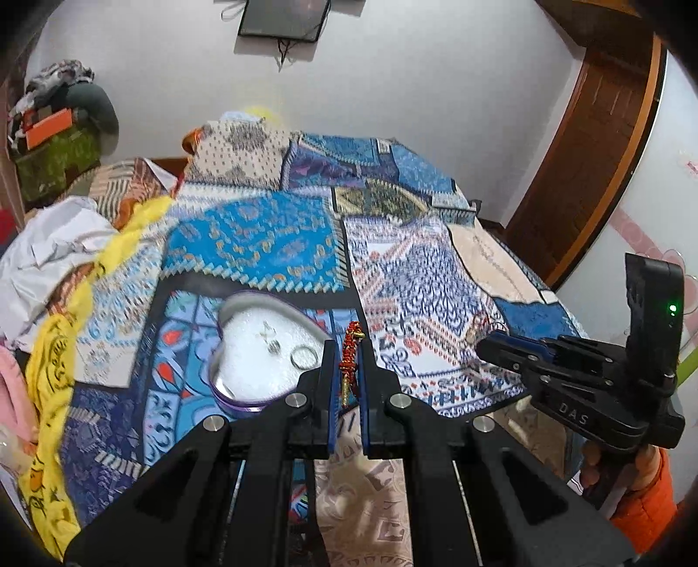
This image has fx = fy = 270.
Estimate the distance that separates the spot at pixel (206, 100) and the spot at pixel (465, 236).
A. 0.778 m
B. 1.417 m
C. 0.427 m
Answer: B. 1.417 m
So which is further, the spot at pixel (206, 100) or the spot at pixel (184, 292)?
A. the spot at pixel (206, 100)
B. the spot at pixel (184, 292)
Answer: A. the spot at pixel (206, 100)
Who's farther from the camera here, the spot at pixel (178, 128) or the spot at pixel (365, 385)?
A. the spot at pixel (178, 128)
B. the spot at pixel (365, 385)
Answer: A. the spot at pixel (178, 128)
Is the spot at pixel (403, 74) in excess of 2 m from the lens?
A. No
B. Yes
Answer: A. No
